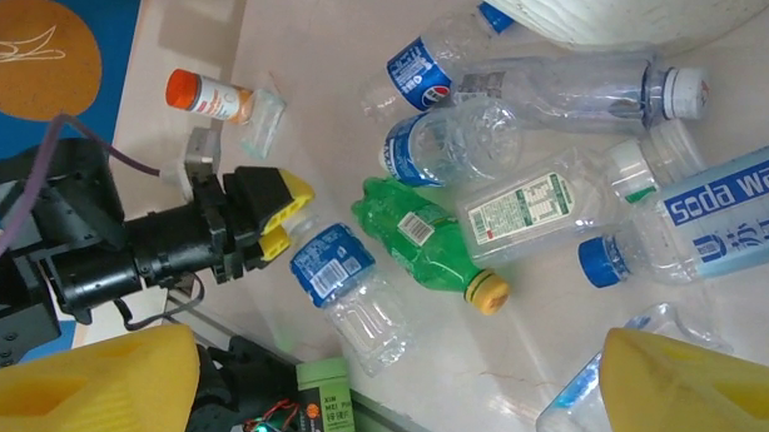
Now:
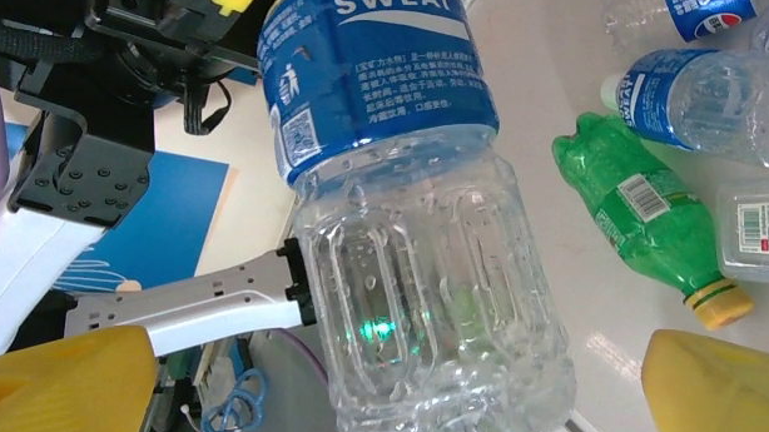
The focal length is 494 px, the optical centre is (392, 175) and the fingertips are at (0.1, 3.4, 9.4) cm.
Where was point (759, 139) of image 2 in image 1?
[461, 162]
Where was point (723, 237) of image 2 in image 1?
[468, 238]
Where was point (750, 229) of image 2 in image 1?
[479, 226]
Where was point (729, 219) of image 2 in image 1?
[467, 224]
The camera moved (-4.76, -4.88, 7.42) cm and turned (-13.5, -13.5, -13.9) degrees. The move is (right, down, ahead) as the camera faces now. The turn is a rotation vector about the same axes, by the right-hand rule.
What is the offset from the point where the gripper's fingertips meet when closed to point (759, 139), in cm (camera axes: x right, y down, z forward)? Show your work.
Same point in image 1: (461, 162)
Lens distortion: small
Without the rotation = (461, 162) rotated by (13.5, 13.5, 13.9) degrees = (606, 73)
Shift in x = 606 - 759 = -153 px
Pixels from centre = 606 - 392 = 214 px
Depth = (focal length × move right - pixels from centre × move ahead) / shift = (494 × (-4.76) - 214 × 7.42) / (-153) = (-2351.44 - 1587.88) / (-153) = -3939.32 / (-153) = 25.7 cm
Right of the camera ≈ 19.4 cm
Down from the camera ≈ -1.9 cm
Offset = (right, down, depth) - fingertips = (19.4, -1.9, 25.7) - (0.1, 3.4, 9.4) = (19.3, -5.3, 16.3) cm
Would closing now pinch that exact spot? no
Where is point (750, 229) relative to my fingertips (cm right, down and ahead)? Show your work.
Same point in image 1: (479, 226)
Lens distortion: small
Without the rotation = (479, 226) rotated by (13.5, 13.5, 13.9) degrees = (604, 145)
Shift in x = 604 - 750 = -146 px
Pixels from centre = 604 - 392 = 212 px
Depth = (focal length × move right - pixels from centre × move ahead) / shift = (494 × (-4.76) - 212 × 7.42) / (-146) = (-2351.44 - 1573.04) / (-146) = -3924.48 / (-146) = 26.9 cm
Right of the camera ≈ 19.8 cm
Down from the camera ≈ 3.0 cm
Offset = (right, down, depth) - fingertips = (19.8, 3.0, 26.9) - (0.1, 3.4, 9.4) = (19.7, -0.4, 17.5) cm
Would closing now pinch that exact spot? no
